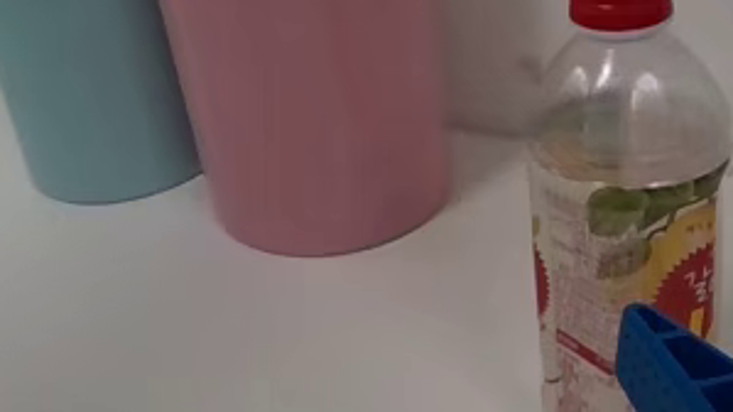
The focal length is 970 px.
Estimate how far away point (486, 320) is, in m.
0.465
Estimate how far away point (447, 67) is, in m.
0.617
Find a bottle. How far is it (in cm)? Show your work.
Pixel: (623, 224)
Edge pixels: (531, 207), (716, 225)
Apparent span = √((716 − 531)² + (225 − 207)²) = 186 px
Actual span ≈ 6.0 cm
Distance from the camera = focal length × actual span / apparent span = 970 × 6.0 / 186 = 31.3 cm
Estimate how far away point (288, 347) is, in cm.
47.2
